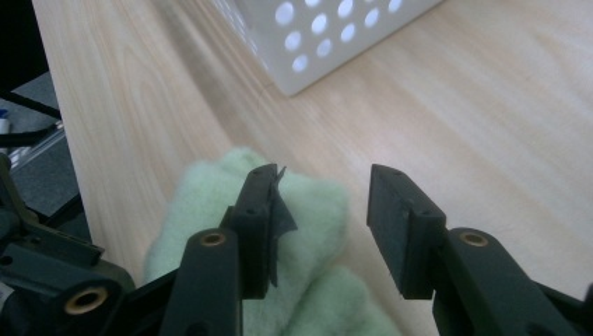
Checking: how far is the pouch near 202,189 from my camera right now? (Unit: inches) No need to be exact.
4 inches
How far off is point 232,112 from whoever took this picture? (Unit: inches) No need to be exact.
7 inches
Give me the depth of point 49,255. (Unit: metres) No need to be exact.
0.08 metres
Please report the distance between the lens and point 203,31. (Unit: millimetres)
226 millimetres
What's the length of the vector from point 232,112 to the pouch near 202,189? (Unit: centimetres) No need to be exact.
10 centimetres
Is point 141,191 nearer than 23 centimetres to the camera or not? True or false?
true
